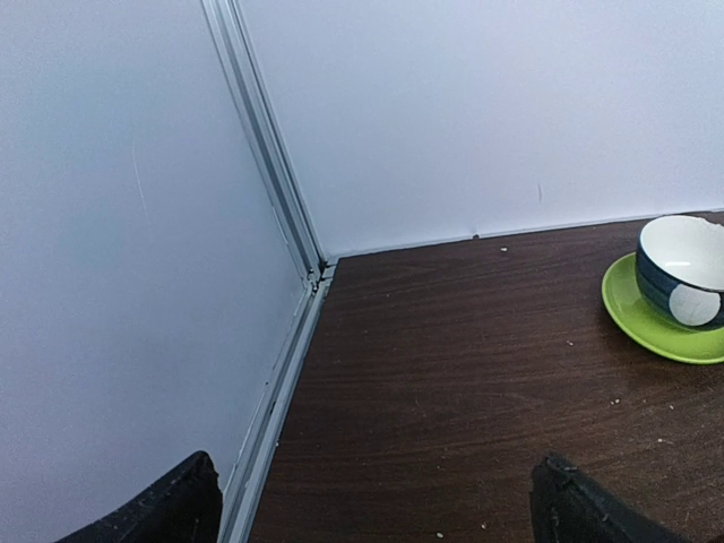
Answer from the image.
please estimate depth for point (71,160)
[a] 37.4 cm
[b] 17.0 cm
b
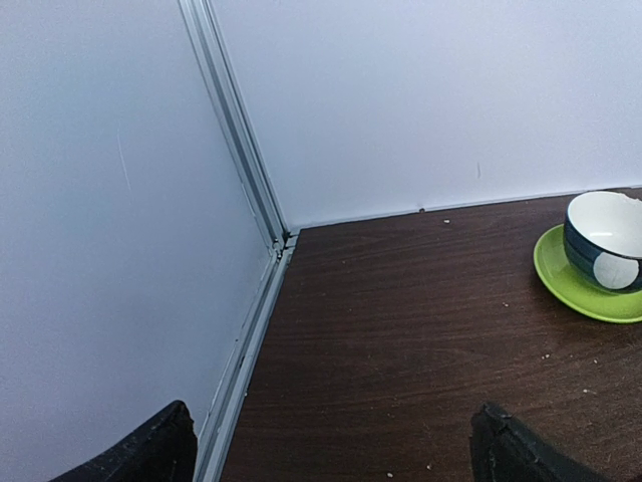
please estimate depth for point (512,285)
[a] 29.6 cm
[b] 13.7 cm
a
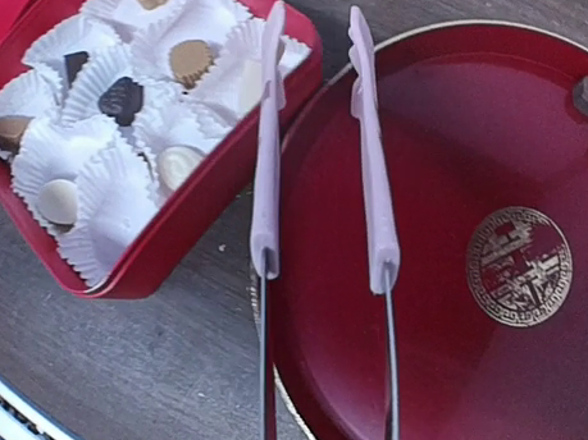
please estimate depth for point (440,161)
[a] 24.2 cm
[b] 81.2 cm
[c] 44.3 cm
a
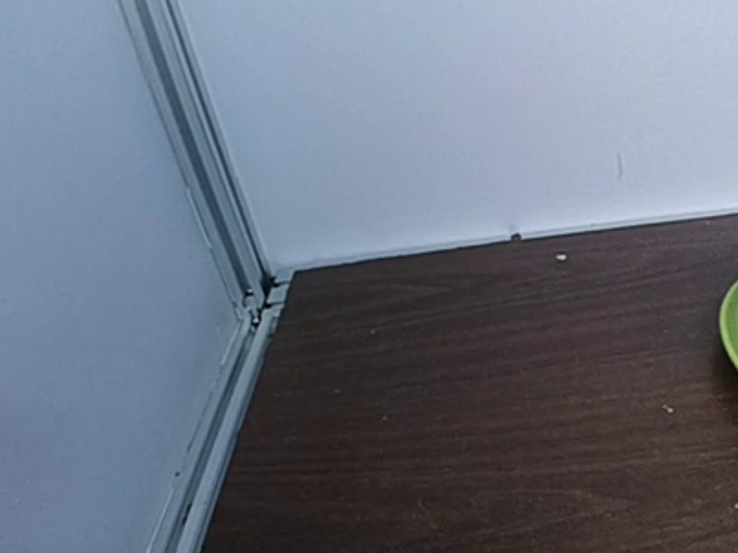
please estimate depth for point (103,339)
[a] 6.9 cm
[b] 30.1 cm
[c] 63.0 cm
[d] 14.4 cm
b
